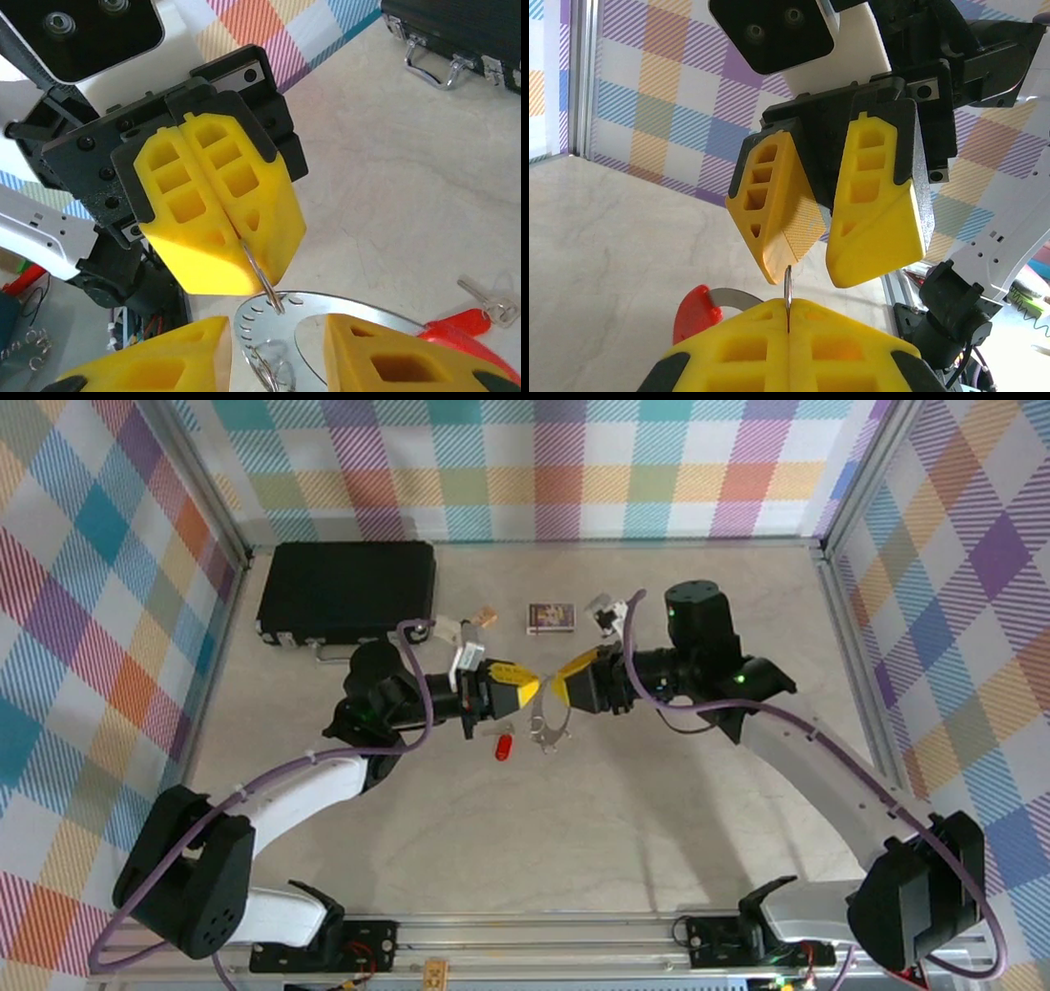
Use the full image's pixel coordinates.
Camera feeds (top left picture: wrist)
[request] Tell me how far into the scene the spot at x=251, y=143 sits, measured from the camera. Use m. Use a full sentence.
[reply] The camera is separated from the spot at x=251, y=143 by 0.125m.
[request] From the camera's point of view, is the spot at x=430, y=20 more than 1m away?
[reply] no
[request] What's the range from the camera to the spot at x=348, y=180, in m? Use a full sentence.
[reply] The spot at x=348, y=180 sits 0.479m from the camera.
